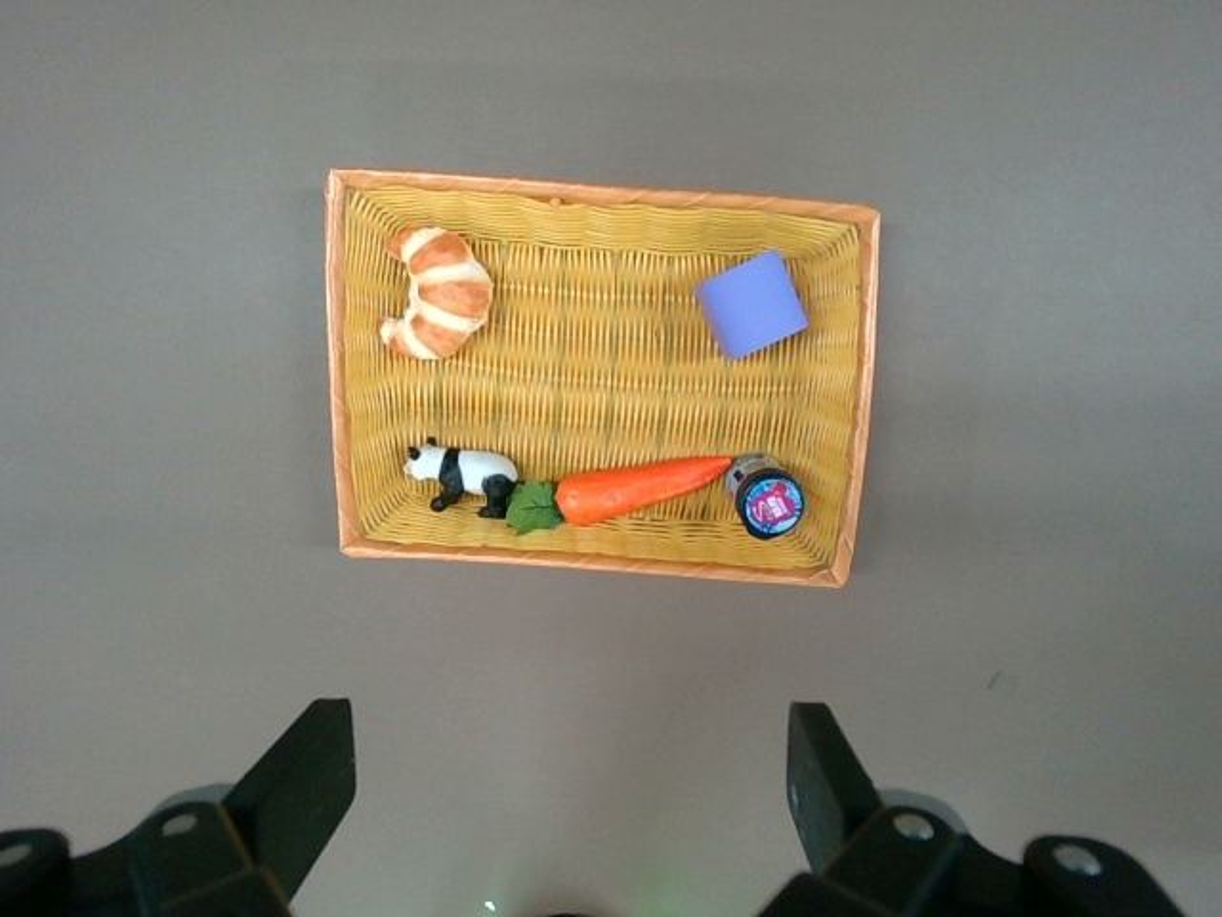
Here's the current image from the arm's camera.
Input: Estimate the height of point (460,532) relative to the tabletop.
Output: 0.041 meters.
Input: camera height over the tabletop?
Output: 0.612 meters.
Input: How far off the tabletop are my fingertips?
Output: 0.462 meters.
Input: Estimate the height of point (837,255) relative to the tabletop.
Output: 0.037 meters.
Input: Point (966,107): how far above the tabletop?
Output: 0.000 meters.
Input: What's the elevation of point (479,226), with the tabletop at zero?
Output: 0.019 meters.
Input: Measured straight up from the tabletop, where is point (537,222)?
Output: 0.030 meters.
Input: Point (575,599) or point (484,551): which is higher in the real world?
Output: Point (484,551).
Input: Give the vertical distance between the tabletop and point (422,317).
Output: 0.045 meters.
